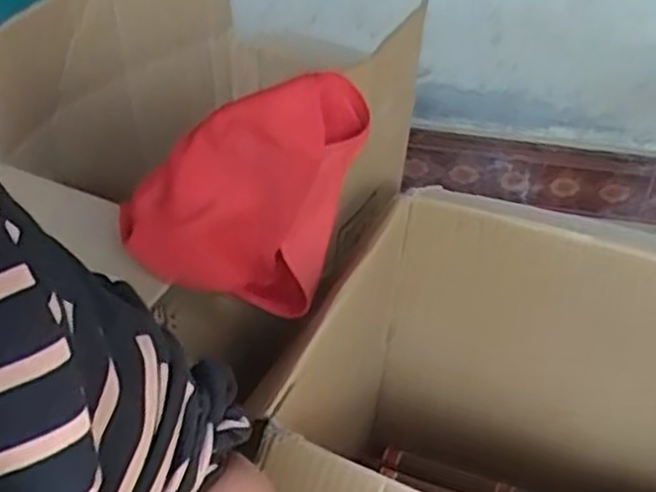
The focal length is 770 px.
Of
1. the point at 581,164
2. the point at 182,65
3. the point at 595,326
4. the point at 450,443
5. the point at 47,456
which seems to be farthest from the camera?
the point at 581,164

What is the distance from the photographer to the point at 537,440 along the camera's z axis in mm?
842

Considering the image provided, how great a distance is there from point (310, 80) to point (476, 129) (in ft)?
2.43

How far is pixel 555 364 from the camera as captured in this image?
77.4 centimetres

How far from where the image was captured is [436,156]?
136.6cm

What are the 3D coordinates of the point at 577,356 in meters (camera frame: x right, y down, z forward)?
(0.251, 0.111, 0.758)

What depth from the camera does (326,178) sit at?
67.3cm

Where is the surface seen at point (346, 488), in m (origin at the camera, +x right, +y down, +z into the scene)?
(0.012, 0.156, 0.492)

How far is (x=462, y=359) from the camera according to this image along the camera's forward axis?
2.706 feet

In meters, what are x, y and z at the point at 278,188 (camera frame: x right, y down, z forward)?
(-0.041, -0.049, 0.648)

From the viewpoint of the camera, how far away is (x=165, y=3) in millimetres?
953

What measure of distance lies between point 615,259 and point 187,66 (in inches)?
23.30

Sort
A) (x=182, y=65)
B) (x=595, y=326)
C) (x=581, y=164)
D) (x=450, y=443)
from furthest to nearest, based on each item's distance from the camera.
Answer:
(x=581, y=164), (x=182, y=65), (x=450, y=443), (x=595, y=326)

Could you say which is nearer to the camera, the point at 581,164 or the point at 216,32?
the point at 216,32

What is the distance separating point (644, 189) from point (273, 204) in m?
0.95

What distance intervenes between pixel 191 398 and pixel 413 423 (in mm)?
644

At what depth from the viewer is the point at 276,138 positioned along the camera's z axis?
0.63 meters

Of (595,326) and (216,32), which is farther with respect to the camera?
(216,32)

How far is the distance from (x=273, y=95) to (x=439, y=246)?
241 millimetres

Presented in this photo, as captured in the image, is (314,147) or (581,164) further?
(581,164)

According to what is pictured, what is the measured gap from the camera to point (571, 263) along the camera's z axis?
0.71 m

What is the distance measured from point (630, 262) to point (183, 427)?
517 mm

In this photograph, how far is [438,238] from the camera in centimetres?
75.0
